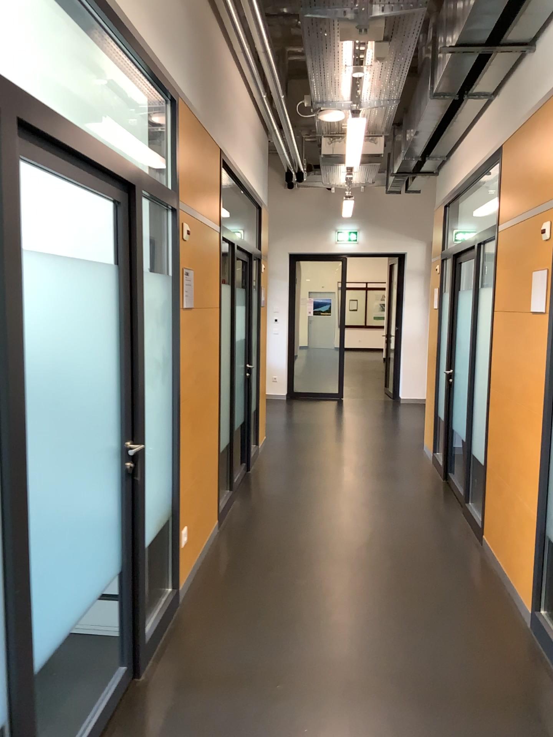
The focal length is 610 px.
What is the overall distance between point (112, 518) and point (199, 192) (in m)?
2.00

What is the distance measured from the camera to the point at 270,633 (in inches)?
116

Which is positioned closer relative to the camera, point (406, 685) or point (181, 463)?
point (406, 685)

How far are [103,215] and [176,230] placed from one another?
57 cm

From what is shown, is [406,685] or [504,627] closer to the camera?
[406,685]

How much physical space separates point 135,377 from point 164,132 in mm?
1207

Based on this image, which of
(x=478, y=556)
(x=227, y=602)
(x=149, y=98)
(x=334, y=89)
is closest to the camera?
(x=149, y=98)

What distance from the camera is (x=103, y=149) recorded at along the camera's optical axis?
1977mm

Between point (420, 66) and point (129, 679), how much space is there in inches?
155

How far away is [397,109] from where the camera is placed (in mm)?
4895

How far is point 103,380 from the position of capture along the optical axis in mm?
2311

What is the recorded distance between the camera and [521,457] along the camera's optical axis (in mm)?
3350

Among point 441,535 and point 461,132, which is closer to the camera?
point 441,535

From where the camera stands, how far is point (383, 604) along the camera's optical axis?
323 cm

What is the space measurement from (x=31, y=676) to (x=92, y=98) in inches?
118

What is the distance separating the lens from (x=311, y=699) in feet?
8.06

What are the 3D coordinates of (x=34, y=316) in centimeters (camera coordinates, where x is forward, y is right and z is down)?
(169, -67, -12)

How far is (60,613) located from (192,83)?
2765 millimetres

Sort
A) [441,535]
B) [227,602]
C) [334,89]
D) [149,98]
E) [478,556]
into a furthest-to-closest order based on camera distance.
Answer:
1. [334,89]
2. [441,535]
3. [478,556]
4. [227,602]
5. [149,98]

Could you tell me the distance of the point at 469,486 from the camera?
4.73m

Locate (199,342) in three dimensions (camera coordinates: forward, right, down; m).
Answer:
(3.66, -0.46, -0.11)

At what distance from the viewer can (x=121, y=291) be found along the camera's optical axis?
242 cm

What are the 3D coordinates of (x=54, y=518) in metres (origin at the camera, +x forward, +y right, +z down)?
(1.89, -0.68, 0.49)
